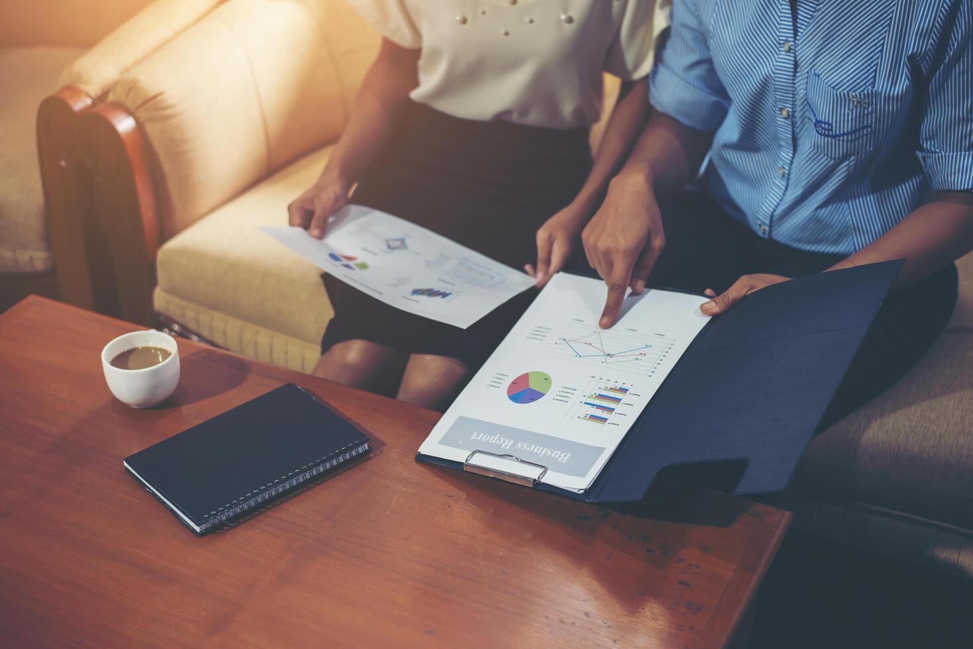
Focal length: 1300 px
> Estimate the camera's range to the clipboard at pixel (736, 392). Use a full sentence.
The z-distance from the camera to the clipboard at pixel (736, 392) is 44.2 inches.
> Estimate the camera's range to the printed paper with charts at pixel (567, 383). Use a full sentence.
The z-distance from the camera to the printed paper with charts at pixel (567, 383) is 47.6 inches.
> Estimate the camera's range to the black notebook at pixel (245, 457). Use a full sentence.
The z-distance from the camera to the black notebook at pixel (245, 457) is 46.0 inches.
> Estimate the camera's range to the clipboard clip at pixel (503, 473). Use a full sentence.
The z-distance from the camera to the clipboard clip at pixel (503, 473) is 44.5 inches.
